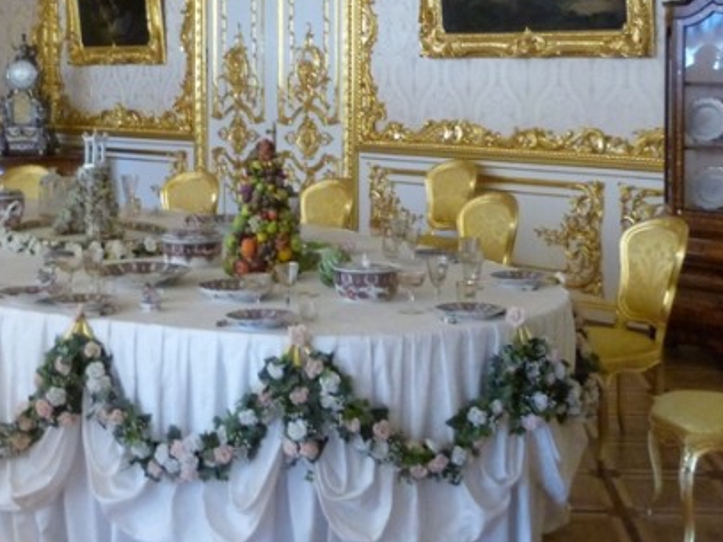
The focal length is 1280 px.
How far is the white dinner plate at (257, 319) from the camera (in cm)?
372.1
